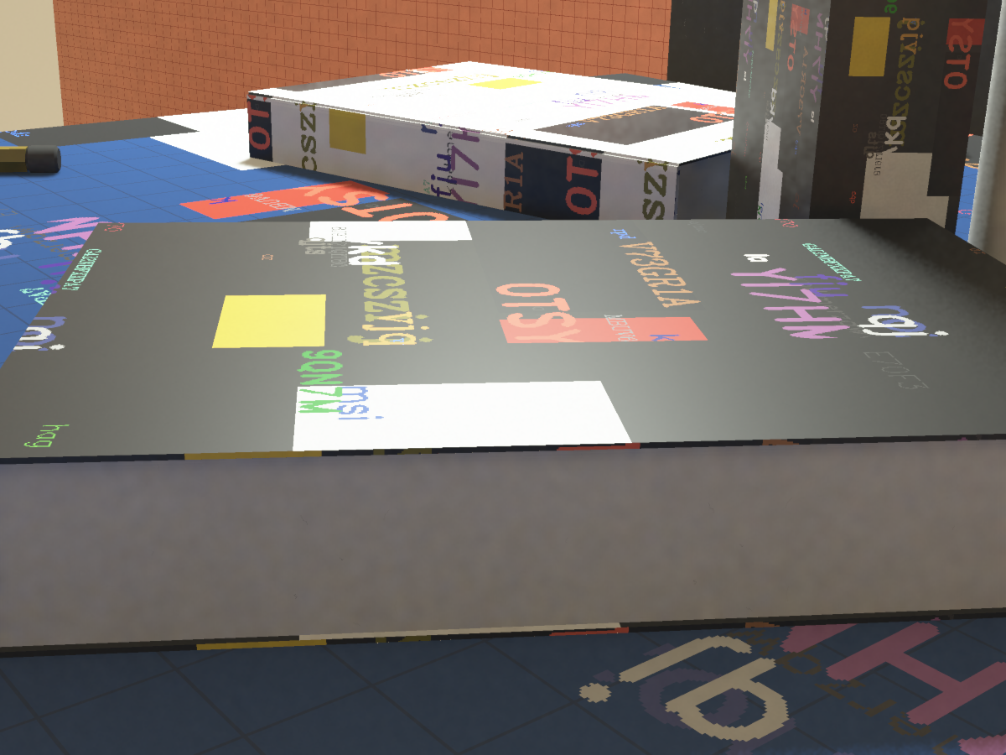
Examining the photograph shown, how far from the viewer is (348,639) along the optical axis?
0.698 ft

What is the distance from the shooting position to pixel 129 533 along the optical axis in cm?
20.4

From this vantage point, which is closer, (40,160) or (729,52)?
(40,160)

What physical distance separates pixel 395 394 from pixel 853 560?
0.078m

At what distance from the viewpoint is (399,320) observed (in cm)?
26.0

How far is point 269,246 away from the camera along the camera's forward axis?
308 millimetres

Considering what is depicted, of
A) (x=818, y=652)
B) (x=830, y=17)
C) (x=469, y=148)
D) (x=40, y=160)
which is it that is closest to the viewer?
(x=818, y=652)

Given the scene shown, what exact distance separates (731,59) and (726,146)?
38.1 cm

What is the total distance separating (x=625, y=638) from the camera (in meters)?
0.216

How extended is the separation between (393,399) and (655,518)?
0.151 ft

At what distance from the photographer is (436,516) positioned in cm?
20.9

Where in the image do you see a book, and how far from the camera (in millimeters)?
[510,140], 478 millimeters

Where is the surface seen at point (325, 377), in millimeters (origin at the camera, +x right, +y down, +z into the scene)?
(-30, 0, 230)

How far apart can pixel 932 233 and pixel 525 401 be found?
15.5 cm

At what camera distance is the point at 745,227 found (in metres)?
0.335

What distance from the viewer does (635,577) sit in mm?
216

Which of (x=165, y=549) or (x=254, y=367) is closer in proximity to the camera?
(x=165, y=549)

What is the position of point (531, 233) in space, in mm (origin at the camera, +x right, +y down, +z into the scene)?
(7, -34, 324)
